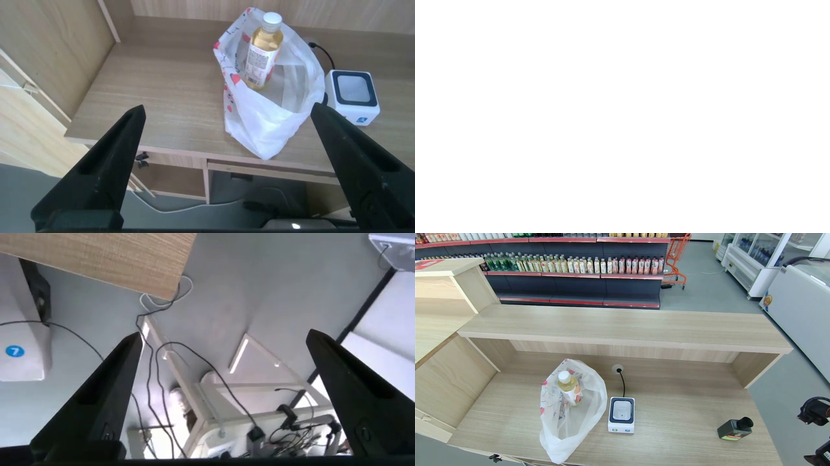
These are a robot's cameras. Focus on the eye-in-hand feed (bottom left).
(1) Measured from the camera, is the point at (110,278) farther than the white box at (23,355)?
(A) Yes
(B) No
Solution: B
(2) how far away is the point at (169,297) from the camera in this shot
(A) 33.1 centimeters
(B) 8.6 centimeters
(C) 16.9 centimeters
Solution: A
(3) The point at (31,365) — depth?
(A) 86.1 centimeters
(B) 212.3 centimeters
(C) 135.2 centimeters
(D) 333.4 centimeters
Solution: A
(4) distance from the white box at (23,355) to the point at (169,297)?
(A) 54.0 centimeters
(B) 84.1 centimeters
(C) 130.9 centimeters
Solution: B
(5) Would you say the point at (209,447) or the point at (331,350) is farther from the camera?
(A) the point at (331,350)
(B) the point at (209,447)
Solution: B
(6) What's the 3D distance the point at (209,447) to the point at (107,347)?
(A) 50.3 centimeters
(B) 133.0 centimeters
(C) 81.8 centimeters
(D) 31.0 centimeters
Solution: C
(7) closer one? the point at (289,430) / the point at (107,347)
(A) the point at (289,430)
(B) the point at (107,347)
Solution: A
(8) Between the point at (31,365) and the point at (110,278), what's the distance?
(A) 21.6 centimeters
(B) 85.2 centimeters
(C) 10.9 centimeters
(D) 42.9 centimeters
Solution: B
